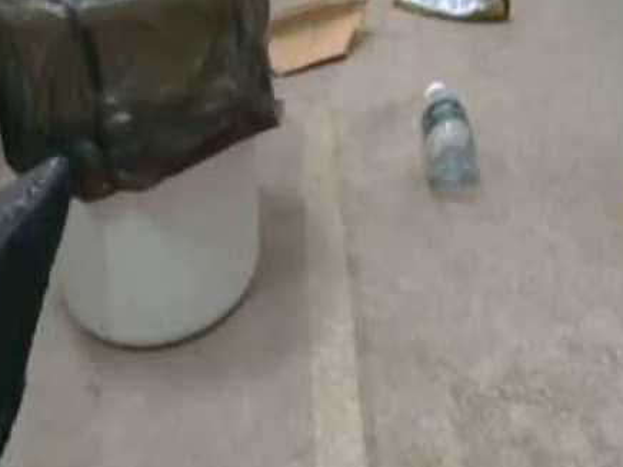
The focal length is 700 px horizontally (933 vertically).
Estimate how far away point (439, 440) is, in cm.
52.1
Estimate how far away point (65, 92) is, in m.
0.508
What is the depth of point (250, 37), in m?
0.558
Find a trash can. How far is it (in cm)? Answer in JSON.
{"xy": [125, 13], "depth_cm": 48.0}
